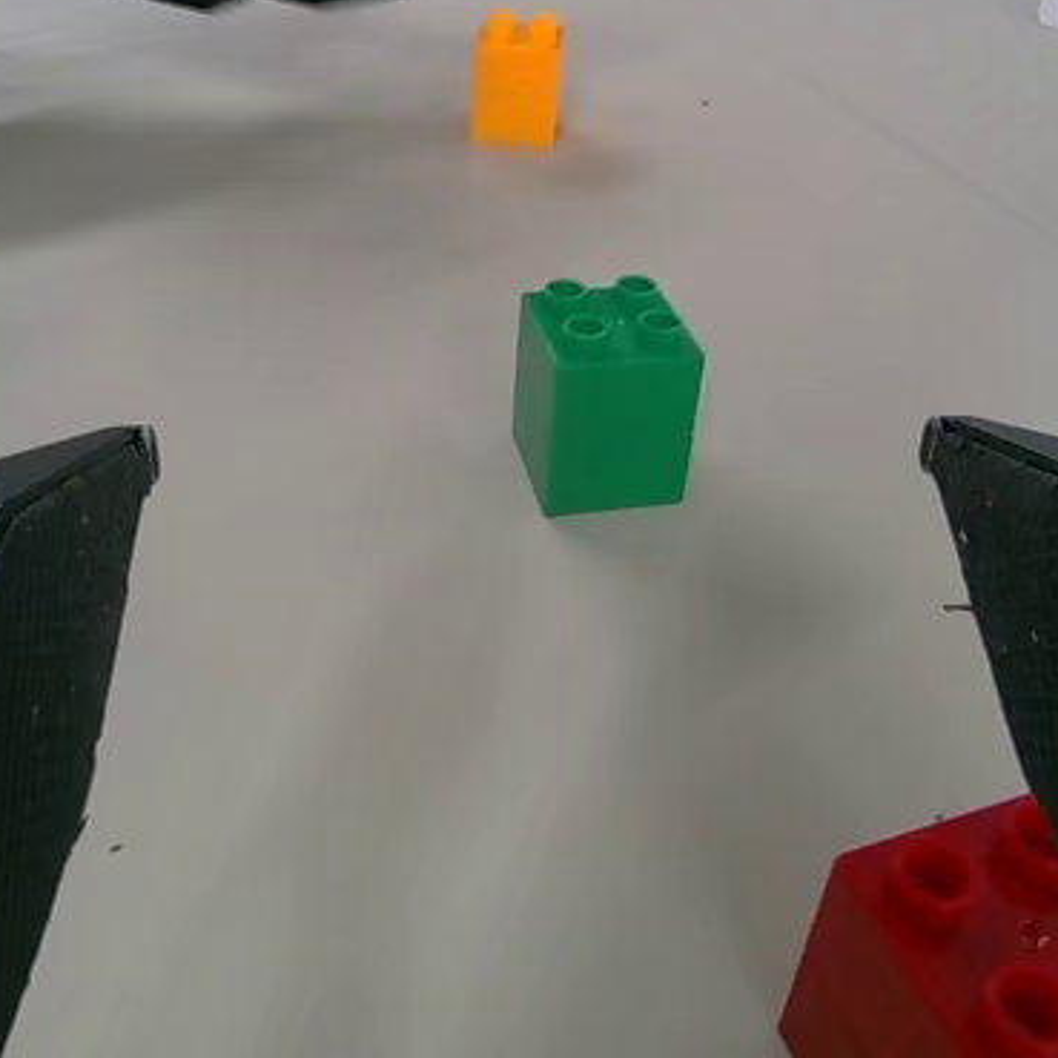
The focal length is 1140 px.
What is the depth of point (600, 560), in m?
0.228
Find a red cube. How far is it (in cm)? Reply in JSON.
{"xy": [976, 950], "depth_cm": 12.1}
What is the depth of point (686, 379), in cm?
22.8
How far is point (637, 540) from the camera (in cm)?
23.4
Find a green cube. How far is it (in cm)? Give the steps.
Location: (603, 391)
Edges: (609, 285), (609, 508)
Size in the image = 508 − 285 = 223 px
Physical size ≈ 4.8 cm
Distance from the camera = focal length × physical size ÷ size in the image = 1140 × 4.8 ÷ 223 = 24.5 cm
